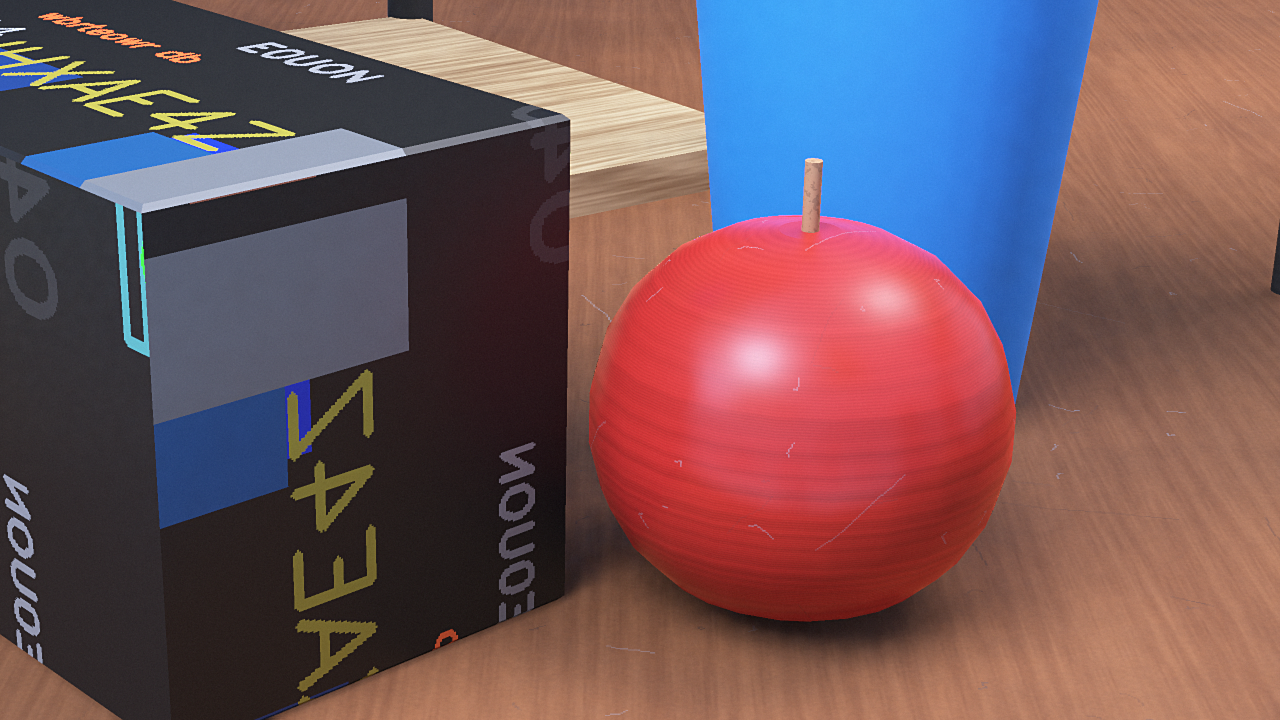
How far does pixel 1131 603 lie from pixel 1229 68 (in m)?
0.37

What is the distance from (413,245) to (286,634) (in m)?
0.05

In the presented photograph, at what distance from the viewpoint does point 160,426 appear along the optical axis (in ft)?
0.87

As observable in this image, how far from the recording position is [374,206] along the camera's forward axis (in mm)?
281

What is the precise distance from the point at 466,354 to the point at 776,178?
88mm

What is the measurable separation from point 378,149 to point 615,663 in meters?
0.08

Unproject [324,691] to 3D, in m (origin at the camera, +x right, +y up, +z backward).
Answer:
(-0.043, -0.045, -0.297)

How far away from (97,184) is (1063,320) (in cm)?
23.8

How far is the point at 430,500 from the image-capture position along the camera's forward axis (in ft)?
0.99

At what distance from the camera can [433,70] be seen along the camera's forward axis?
1.943 ft

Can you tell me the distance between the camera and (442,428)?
30.0 cm

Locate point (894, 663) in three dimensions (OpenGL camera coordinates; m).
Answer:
(0.036, -0.043, -0.311)

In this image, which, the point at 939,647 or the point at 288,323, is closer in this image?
the point at 288,323

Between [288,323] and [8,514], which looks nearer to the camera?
[288,323]

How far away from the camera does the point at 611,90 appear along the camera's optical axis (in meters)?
0.58

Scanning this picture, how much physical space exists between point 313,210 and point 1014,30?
132 mm

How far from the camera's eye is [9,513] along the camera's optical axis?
11.80 inches

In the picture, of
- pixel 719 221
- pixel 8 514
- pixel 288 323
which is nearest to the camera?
pixel 288 323

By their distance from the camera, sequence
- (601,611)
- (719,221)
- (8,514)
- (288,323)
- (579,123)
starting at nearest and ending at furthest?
(288,323), (8,514), (601,611), (719,221), (579,123)

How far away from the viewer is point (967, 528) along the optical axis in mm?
306

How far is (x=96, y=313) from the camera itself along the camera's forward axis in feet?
0.88

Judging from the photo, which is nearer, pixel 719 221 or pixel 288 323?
pixel 288 323

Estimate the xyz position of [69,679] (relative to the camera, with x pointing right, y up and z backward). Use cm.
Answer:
(-7.7, -4.3, -29.8)
